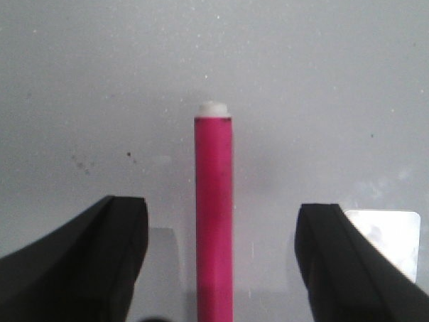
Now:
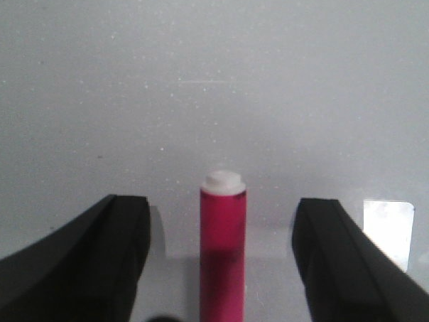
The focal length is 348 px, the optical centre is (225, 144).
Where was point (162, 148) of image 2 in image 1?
[164, 90]
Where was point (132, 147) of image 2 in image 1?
[141, 89]
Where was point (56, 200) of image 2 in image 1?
[80, 133]
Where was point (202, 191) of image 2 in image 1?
[196, 118]
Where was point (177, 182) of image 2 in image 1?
[177, 117]
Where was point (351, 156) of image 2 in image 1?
[315, 93]
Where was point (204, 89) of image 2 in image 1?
[198, 41]
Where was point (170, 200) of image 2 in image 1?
[171, 132]
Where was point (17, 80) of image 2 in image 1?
[50, 37]
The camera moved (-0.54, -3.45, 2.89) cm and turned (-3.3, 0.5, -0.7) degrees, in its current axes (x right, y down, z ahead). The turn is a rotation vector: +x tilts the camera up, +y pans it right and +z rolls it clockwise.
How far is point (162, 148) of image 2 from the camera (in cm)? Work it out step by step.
Same point in image 1: (164, 90)
Lens distortion: small
Corrected for the turn = (164, 90) rotated by (3.3, -0.5, 0.7) degrees = (161, 68)
Parallax in y = 68 - 148 = -80 px
Pixels from centre = 68 - 144 = -76 px
Depth = (focal length * move down - pixels from centre * move ahead) / parallax = (348 * (-3.45) - (-76) * 2.89) / (-80) = (-1200.6 - (-219.64)) / (-80) = -980.96 / (-80) = 12.3 cm
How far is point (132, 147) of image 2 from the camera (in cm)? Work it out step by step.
Same point in image 1: (141, 89)
Lens distortion: small
Corrected for the turn = (141, 89) rotated by (3.3, -0.5, 0.7) degrees = (138, 67)
Parallax in y = 67 - 147 = -80 px
Pixels from centre = 67 - 144 = -77 px
Depth = (focal length * move down - pixels from centre * move ahead) / parallax = (348 * (-3.45) - (-77) * 2.89) / (-80) = (-1200.6 - (-222.53)) / (-80) = -978.07 / (-80) = 12.2 cm
